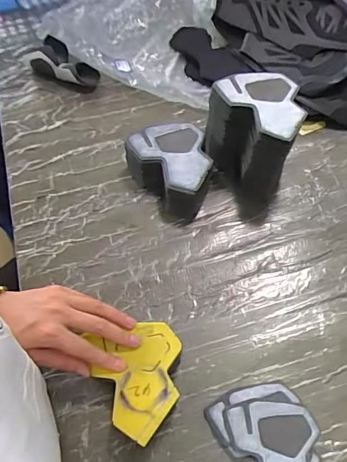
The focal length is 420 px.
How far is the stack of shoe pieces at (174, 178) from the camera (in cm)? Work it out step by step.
Edges: (175, 123), (175, 220)
Real span ~ 13.7 cm
Span in pixels = 220 - 123 = 97 px
Depth = focal length * real span / span in pixels = 420 * 13.7 / 97 = 59.3 cm
